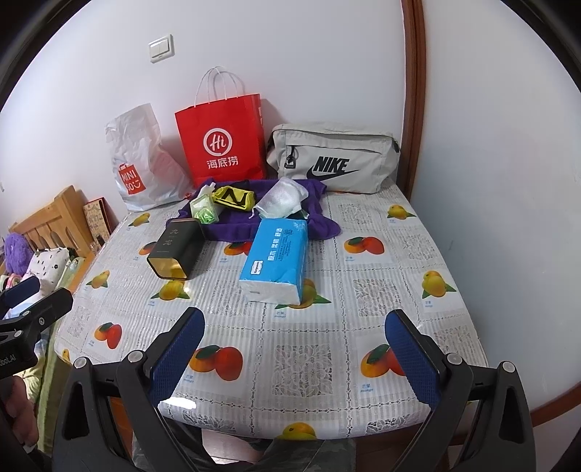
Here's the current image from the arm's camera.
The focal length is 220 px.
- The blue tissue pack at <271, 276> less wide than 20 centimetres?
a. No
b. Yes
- b. Yes
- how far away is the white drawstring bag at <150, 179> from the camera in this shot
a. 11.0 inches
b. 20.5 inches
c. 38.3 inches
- b. 20.5 inches
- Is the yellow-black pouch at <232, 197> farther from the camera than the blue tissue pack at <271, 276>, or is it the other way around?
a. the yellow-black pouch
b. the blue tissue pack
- a. the yellow-black pouch
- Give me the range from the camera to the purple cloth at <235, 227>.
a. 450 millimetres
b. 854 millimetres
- a. 450 millimetres
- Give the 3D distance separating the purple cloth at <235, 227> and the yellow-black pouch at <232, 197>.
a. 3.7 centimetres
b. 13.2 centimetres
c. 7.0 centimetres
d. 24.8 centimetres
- b. 13.2 centimetres
